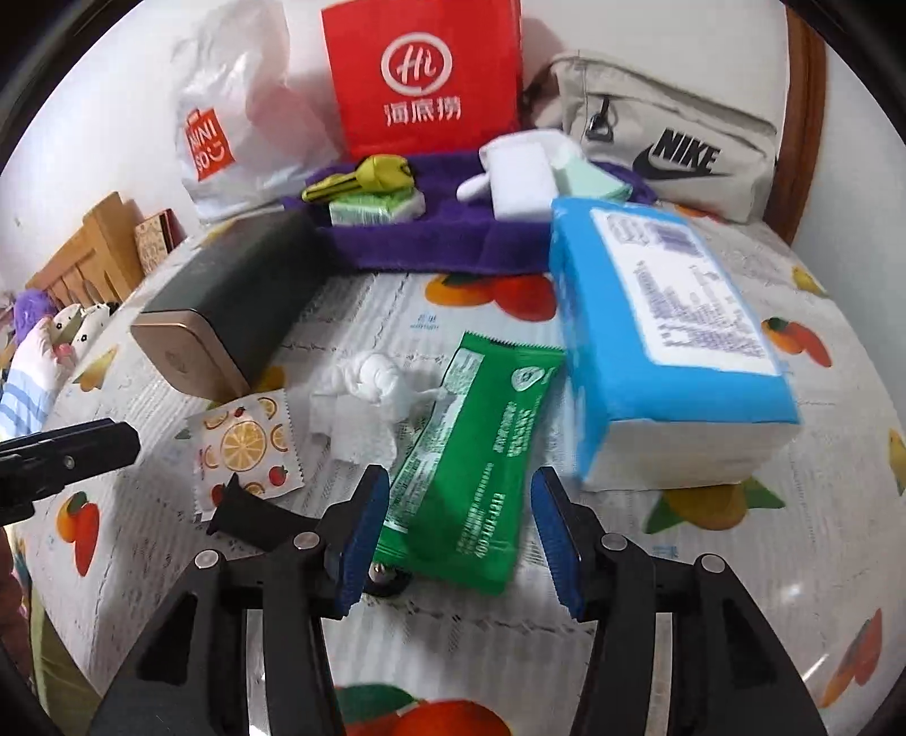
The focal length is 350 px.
Operator: If the photo were a map with north at the top, would the blue tissue pack be north of the green wet-wipe packet seen at (454,514)?
Robot: Yes.
Operator: If someone looked at this image through the back of the sheet, on which side of the blue tissue pack would they see the green wet-wipe packet seen at (454,514), right or left?
Robot: Right.
Operator: Which side of the green wet-wipe packet seen at (454,514), left or right from the camera's view, is farther from the blue tissue pack for a hand to reach in?
Robot: Left.
